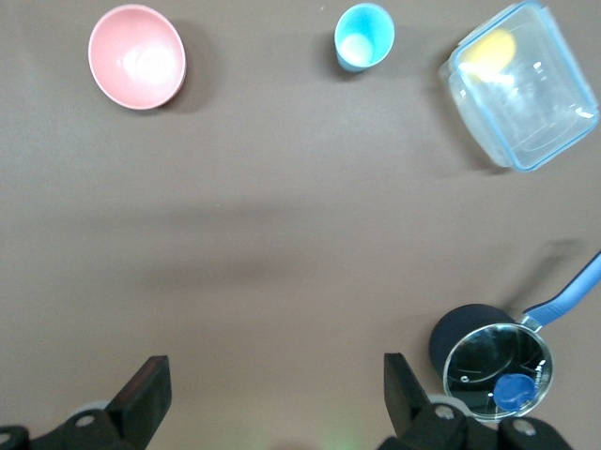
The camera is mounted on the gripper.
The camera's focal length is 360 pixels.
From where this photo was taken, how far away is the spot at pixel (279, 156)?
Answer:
about 58.1 cm
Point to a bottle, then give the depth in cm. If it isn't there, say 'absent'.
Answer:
absent
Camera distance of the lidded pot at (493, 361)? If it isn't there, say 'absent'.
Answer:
about 61.4 cm
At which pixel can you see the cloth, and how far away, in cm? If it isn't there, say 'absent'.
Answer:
absent
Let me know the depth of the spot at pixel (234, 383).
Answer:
about 66.4 cm
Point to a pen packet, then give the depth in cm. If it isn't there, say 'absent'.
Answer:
absent
